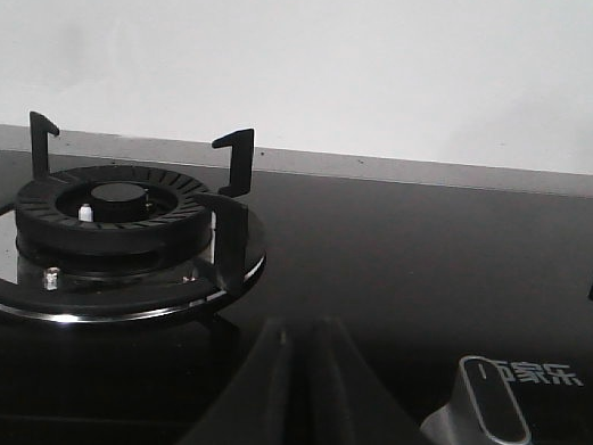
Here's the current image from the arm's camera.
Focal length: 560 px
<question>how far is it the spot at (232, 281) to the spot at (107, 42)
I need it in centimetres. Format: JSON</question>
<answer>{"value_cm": 36.3}</answer>
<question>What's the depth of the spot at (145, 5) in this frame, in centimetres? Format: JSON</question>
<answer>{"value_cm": 52.6}</answer>
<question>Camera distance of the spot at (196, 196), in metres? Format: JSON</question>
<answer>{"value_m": 0.274}</answer>
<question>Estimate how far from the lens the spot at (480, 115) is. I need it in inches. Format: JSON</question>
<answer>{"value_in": 23.1}</answer>
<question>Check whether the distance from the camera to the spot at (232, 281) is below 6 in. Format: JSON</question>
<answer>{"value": false}</answer>
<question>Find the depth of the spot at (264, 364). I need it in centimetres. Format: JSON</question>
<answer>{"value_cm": 9.2}</answer>
